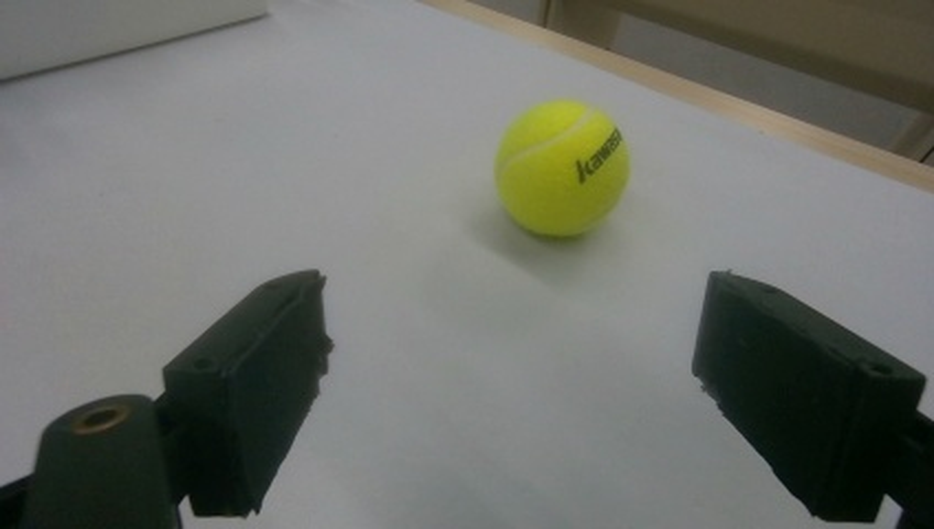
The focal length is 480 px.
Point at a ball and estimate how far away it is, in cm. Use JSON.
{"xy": [562, 168], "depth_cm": 21.6}
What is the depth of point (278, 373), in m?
0.075
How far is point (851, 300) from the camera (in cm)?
24.5
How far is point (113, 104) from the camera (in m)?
0.319
